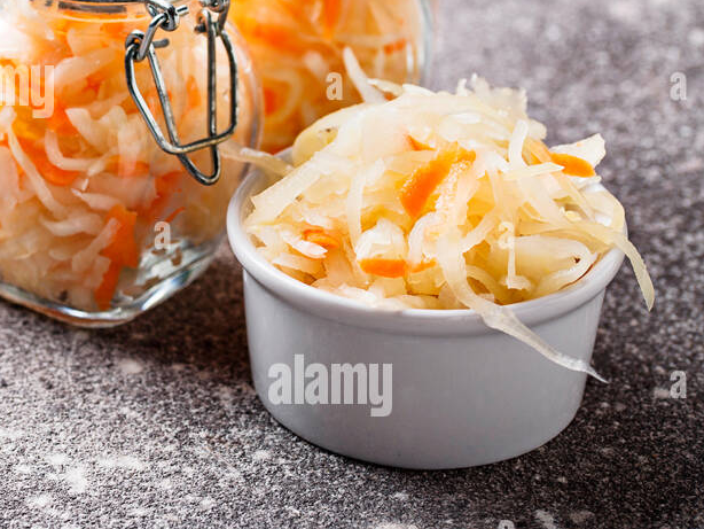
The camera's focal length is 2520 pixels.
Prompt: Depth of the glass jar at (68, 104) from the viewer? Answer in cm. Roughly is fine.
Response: Roughly 59 cm

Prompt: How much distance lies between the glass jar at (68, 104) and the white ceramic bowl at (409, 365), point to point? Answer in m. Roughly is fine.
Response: Roughly 0.10 m

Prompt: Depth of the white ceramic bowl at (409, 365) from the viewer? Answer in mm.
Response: Roughly 556 mm

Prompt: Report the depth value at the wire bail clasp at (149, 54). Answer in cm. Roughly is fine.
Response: Roughly 58 cm

